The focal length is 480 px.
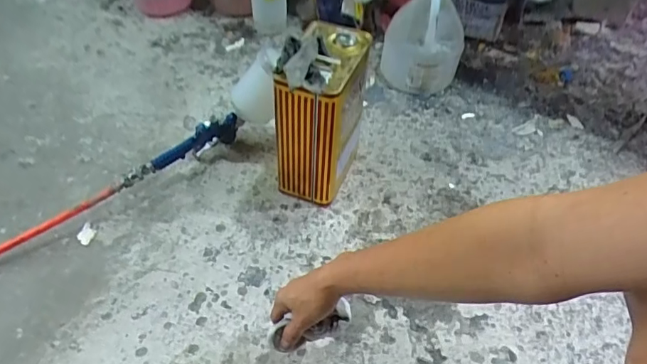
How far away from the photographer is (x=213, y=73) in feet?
3.512

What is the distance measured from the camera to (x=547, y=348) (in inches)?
26.47

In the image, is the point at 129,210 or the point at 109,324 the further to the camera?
the point at 129,210

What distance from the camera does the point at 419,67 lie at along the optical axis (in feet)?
3.150

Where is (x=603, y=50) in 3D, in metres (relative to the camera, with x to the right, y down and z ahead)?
(0.658, -0.309, 1.119)

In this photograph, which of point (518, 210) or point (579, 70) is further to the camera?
point (579, 70)

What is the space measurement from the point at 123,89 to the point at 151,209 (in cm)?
34.8

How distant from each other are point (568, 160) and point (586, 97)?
0.676 ft

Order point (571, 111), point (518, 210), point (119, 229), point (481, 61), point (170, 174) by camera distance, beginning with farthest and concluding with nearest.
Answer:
point (481, 61), point (571, 111), point (170, 174), point (119, 229), point (518, 210)

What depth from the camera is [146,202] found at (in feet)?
2.686

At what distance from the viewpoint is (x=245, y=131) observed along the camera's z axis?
3.066 ft

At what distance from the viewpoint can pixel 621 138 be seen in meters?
0.933

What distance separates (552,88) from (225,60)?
2.396 ft

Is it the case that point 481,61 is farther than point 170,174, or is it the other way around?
point 481,61

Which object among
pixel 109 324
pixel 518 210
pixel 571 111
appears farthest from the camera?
pixel 571 111

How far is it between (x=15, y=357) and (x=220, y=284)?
28.1 centimetres

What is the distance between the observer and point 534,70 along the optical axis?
105.0cm

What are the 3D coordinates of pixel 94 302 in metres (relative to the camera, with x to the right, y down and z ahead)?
(-0.336, 0.176, 0.698)

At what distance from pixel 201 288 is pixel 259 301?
9.0 centimetres

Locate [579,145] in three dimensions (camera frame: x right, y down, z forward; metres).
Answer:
(0.495, -0.071, 0.924)

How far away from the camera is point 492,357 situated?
0.660 meters

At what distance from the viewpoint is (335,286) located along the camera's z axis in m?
0.499

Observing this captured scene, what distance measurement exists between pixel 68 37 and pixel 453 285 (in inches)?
46.46
